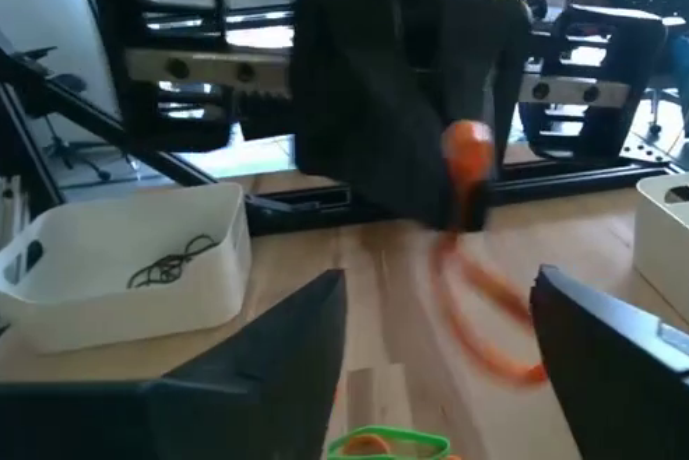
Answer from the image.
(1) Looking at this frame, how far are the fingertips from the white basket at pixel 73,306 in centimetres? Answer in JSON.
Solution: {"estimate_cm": 37.6}
